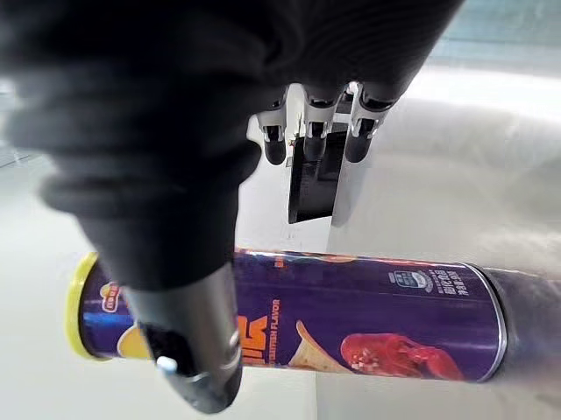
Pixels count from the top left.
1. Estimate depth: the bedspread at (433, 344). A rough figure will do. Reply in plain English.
I'd need a view that shows the bedspread, and this one doesn't.
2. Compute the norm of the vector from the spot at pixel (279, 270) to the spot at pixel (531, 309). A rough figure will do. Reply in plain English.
Just about 11 cm.
